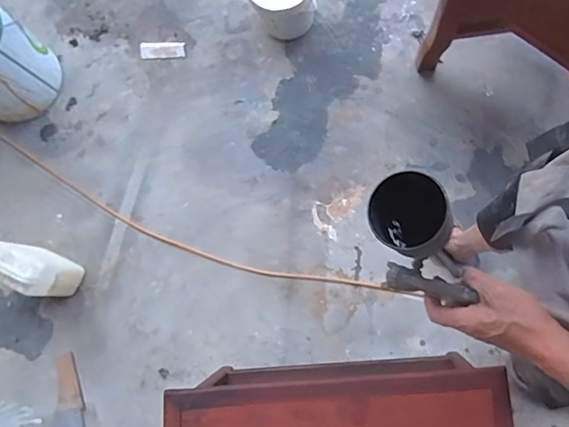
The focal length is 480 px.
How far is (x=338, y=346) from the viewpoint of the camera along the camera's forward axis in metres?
1.285

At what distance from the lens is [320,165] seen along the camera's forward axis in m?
1.387

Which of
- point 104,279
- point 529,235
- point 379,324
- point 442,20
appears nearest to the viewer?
point 529,235

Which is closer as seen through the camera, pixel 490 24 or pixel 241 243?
pixel 490 24

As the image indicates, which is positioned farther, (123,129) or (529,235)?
(123,129)

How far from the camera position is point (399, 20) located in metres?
1.403

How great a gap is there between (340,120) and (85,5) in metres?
0.872

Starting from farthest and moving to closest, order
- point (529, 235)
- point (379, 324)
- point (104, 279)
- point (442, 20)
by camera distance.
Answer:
point (104, 279), point (379, 324), point (442, 20), point (529, 235)

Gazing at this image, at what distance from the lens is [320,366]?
1.209m

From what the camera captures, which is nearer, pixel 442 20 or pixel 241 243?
pixel 442 20

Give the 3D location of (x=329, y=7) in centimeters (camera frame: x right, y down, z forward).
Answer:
(14.0, -62.4, 143.7)

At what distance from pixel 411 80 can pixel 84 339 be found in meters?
1.163

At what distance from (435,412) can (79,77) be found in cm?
135.3

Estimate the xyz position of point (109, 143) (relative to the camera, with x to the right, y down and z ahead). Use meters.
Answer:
(-0.502, -0.206, 1.480)

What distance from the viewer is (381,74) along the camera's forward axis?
1385 mm

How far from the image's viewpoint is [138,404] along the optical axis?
1.327 m

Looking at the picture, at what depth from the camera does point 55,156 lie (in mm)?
1485

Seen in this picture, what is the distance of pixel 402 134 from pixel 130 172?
791mm

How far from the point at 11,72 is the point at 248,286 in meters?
0.825

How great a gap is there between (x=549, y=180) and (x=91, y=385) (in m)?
1.272

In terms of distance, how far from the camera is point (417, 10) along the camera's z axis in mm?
1394

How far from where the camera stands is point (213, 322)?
4.383ft

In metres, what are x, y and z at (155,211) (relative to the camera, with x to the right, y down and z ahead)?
(-0.357, -0.007, 1.416)
